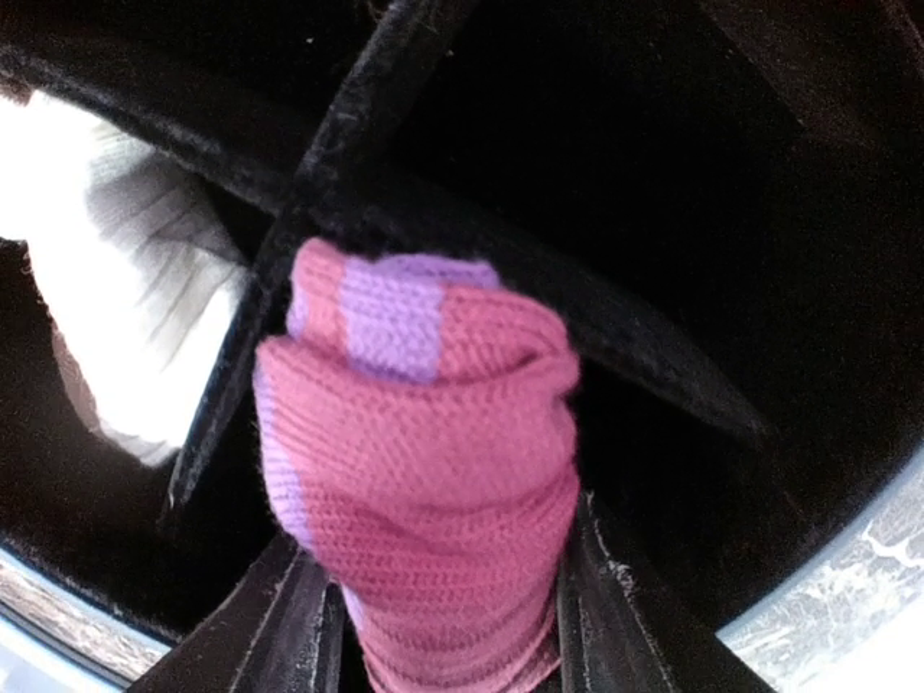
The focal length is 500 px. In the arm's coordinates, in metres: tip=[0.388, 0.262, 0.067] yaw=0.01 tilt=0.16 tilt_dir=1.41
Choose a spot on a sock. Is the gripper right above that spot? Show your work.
Sock: pixel (415, 383)
Spot straight below the gripper: (454, 524)
Error right in the picture ≈ -0.005 m
Error up in the picture ≈ 0.035 m
Picture right, in the arm's axes = (cos(yaw), sin(yaw)) = (cos(0.01), sin(0.01)) = (1.000, 0.010)
Picture up, in the arm's axes = (-sin(yaw), cos(yaw)) = (-0.010, 1.000)
Move = error right × picture right + error up × picture up = -0.005 × (1.000, 0.010) + 0.035 × (-0.010, 1.000) = (-0.005, 0.035) m
Target = tip + move = (0.388, 0.262) + (-0.005, 0.035) = (0.383, 0.297) m
Distance to move = √((-0.005)² + 0.035²) = 0.035 m
Lined up (within 0.02 m)? 0.035 ≥ 0.02, so no
